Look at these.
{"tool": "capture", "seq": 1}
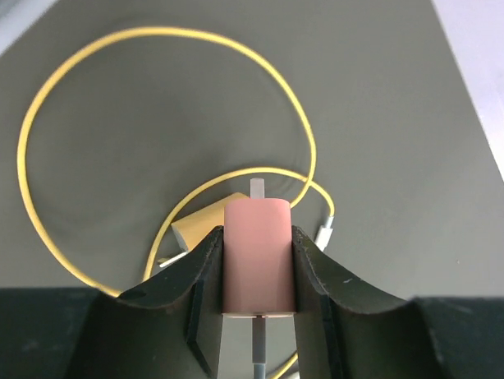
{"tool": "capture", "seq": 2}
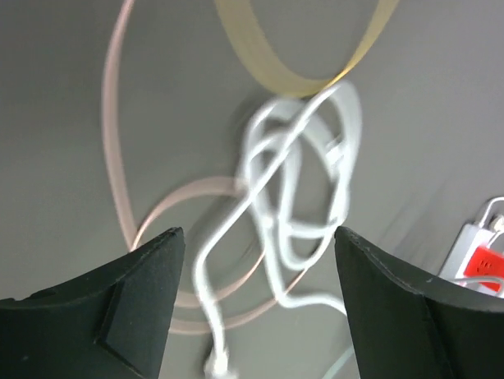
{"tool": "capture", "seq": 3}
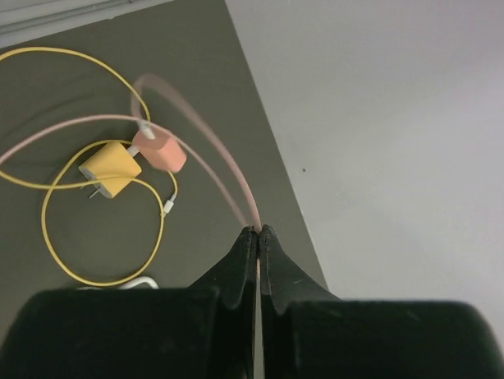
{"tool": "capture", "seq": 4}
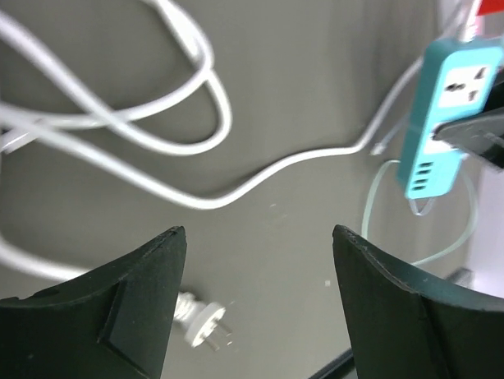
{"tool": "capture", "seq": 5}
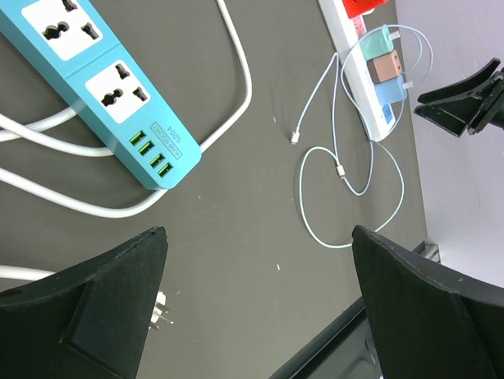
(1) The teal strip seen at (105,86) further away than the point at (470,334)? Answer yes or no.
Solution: yes
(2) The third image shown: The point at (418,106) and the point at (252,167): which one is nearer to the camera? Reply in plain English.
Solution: Going with the point at (418,106).
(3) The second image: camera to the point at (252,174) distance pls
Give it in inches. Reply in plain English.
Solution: Maybe 9.2 inches.
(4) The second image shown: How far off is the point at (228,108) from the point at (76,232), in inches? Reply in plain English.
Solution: Around 4.9 inches, point to point.
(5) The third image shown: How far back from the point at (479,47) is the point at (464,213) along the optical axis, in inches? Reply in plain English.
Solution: Close to 3.9 inches.
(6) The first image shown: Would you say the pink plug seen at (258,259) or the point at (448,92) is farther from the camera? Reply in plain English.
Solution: My answer is the point at (448,92).
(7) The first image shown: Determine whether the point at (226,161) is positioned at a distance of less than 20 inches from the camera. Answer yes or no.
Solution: yes
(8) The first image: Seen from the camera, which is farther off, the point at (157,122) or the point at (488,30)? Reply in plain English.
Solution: The point at (488,30), it's more distant.
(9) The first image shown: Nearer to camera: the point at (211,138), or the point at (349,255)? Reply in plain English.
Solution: The point at (211,138) is nearer the lens.
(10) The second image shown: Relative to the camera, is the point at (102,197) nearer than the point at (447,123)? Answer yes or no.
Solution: yes
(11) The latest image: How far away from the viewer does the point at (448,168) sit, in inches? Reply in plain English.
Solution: Close to 30.9 inches.
